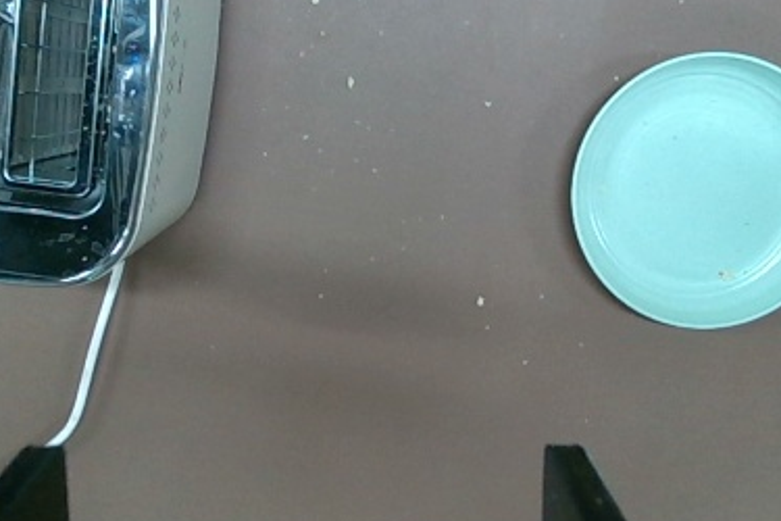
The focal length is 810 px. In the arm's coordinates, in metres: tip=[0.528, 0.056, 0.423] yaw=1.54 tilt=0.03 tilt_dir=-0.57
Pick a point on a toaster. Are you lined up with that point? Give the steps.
Toaster: at (82, 163)
Spot straight below the gripper: (355, 173)
Offset right in the image: about -0.134 m
Offset up in the image: about 0.033 m
Image right, in the arm's axes = (cos(yaw), sin(yaw)) = (cos(1.54), sin(1.54)) = (0.031, 1.000)
Image up, in the arm's axes = (-sin(yaw), cos(yaw)) = (-1.000, 0.031)
Move = offset right * image right + offset up * image up = -0.134 * (0.031, 1.000) + 0.033 * (-1.000, 0.031) = (-0.037, -0.133) m
Target = tip + move = (0.528, 0.056) + (-0.037, -0.133) = (0.491, -0.077) m
Distance to move = sqrt((-0.037)^2 + (-0.133)^2) = 0.138 m
Lined up (within 0.02 m)? 0.138 >= 0.02, so no
